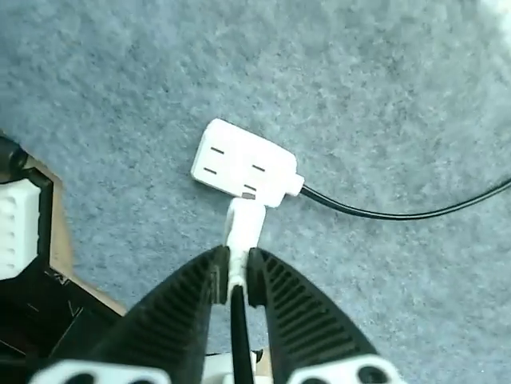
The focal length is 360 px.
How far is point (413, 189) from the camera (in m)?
0.20
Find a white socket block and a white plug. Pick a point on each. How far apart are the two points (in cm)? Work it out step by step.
White socket block: at (18, 195), depth: about 19.3 cm
White plug: at (236, 162), depth: about 18.1 cm
Offset across the image: about 11.9 cm
Depth offset = 19.3 - 18.1 = 1.2 cm
Total distance = sqrt(offset across the image^2 + depth offset^2) = sqrt(11.9^2 + 1.2^2) = 12.0 cm
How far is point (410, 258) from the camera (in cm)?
22.1
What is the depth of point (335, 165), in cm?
19.8
